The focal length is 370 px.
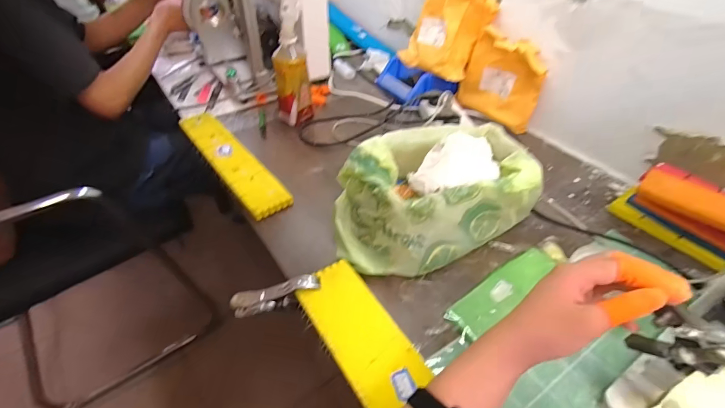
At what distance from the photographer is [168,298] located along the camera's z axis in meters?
1.539

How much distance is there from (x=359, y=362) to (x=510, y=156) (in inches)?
14.61

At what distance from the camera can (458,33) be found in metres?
0.761

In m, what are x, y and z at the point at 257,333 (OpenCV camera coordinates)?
(-0.317, 0.389, 1.118)

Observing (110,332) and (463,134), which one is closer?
(463,134)

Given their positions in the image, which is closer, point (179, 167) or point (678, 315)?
point (678, 315)

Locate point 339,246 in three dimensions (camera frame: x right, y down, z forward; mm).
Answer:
(-33, 62, 541)

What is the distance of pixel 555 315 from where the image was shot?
0.324m

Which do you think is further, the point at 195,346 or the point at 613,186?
the point at 195,346

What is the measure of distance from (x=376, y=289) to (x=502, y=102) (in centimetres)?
51.8

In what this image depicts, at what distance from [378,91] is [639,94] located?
1.709 ft

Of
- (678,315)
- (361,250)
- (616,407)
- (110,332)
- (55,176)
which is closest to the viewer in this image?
(678,315)

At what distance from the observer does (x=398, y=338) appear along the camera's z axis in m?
0.434

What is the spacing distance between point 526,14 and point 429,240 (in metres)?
0.518

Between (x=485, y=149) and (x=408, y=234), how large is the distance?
21.2 cm

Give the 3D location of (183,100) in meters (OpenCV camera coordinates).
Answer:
(-0.418, -0.240, 0.865)

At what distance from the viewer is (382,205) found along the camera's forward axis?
0.493 m

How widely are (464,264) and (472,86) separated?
0.457m

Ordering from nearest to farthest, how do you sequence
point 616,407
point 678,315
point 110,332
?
1. point 678,315
2. point 616,407
3. point 110,332

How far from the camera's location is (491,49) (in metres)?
0.734

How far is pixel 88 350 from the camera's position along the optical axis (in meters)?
1.293

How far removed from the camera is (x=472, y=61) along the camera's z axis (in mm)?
783

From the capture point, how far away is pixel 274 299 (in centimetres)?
48.7
